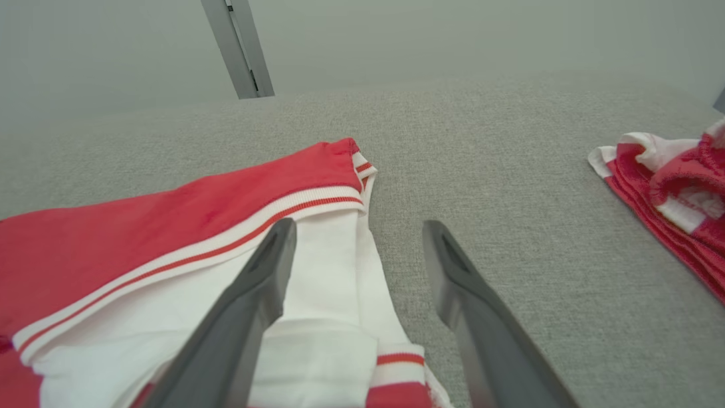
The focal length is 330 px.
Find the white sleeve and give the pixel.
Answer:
[321, 276]

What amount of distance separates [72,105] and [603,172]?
91.7cm

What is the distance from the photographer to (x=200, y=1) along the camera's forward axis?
21.33 inches

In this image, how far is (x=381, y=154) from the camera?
241 mm

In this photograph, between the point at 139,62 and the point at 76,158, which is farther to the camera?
the point at 139,62

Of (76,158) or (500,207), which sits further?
(76,158)

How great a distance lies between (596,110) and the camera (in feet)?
0.897

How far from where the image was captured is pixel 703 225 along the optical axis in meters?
0.162

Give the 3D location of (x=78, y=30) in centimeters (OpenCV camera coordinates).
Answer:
(-52.6, -32.2, 55.9)

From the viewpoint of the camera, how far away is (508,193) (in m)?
0.203

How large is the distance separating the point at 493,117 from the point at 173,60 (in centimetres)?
61.3

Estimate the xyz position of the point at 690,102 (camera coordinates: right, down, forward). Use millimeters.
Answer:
(287, -89, 287)

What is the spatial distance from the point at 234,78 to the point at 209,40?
0.255ft

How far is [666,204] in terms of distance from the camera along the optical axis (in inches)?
6.78

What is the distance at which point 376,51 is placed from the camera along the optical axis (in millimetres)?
603

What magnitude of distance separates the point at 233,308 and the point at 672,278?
19.6cm

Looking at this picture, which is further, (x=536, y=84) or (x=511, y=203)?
(x=536, y=84)

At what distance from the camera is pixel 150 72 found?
0.618 metres
